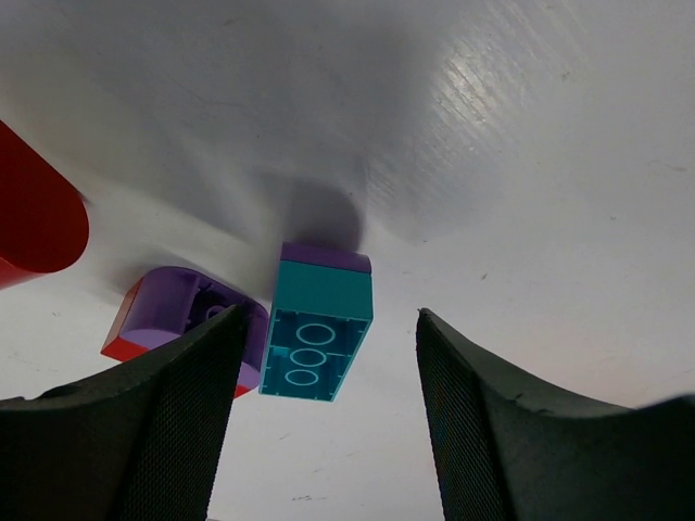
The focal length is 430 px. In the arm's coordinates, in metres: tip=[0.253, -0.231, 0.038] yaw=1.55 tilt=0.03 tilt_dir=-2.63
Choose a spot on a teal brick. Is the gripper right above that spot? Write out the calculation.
Teal brick: pixel (318, 337)
Where the gripper would land: (329, 313)
Offset right in the image ≈ -0.004 m
Offset up in the image ≈ -0.003 m
Image right, in the arm's axes = (cos(yaw), sin(yaw)) = (cos(1.55), sin(1.55)) = (0.021, 1.000)
Image up, in the arm's axes = (-sin(yaw), cos(yaw)) = (-1.000, 0.021)
Move = offset right · image right + offset up · image up = -0.004 · (0.021, 1.000) + (-0.003) · (-1.000, 0.021) = (0.003, -0.004) m
New position = tip + move = (0.253, -0.231) + (0.003, -0.004) = (0.256, -0.235) m
Length of the move = √(0.003² + (-0.004)²) = 0.005 m
Lined up (within 0.02 m)? 0.005 < 0.02, so yes
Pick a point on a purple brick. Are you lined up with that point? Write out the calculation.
Purple brick: pixel (326, 257)
Where the gripper would land: (329, 313)
Offset right in the image ≈ -0.001 m
Offset up in the image ≈ 0.013 m
Image right, in the arm's axes = (cos(yaw), sin(yaw)) = (cos(1.55), sin(1.55)) = (0.021, 1.000)
Image up, in the arm's axes = (-sin(yaw), cos(yaw)) = (-1.000, 0.021)
Move = offset right · image right + offset up · image up = -0.001 · (0.021, 1.000) + 0.013 · (-1.000, 0.021) = (-0.013, -0.001) m
New position = tip + move = (0.253, -0.231) + (-0.013, -0.001) = (0.240, -0.232) m
Length of the move = √((-0.013)² + (-0.001)²) = 0.013 m
Lined up (within 0.02 m)? 0.013 < 0.02, so yes
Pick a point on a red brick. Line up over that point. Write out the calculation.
Red brick: pixel (34, 217)
Where the gripper would land: (329, 313)
Offset right in the image ≈ -0.093 m
Offset up in the image ≈ 0.034 m
Image right, in the arm's axes = (cos(yaw), sin(yaw)) = (cos(1.55), sin(1.55)) = (0.021, 1.000)
Image up, in the arm's axes = (-sin(yaw), cos(yaw)) = (-1.000, 0.021)
Move = offset right · image right + offset up · image up = -0.093 · (0.021, 1.000) + 0.034 · (-1.000, 0.021) = (-0.036, -0.092) m
New position = tip + move = (0.253, -0.231) + (-0.036, -0.092) = (0.217, -0.323) m
Length of the move = √((-0.036)² + (-0.092)²) = 0.099 m
Lined up before moving (within 0.02 m)? 0.099 ≥ 0.02, so no
